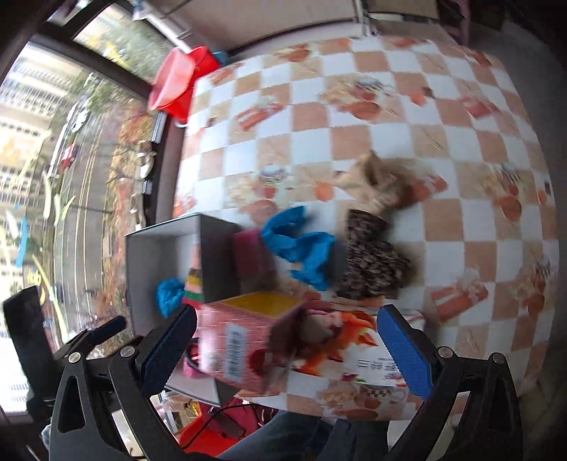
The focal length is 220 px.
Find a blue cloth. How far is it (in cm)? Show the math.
Location: (310, 248)
Edge pixels: (272, 216), (323, 266)
Apparent span = sqrt((323 - 272)**2 + (266 - 216)**2) = 71 px
Real span ~ 9.5 cm
Distance from the camera = focal length * real span / apparent span = 220 * 9.5 / 71 = 29.4 cm
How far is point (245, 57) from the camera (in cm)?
109.7
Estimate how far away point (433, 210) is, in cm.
25.4
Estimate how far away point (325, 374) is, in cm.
22.9
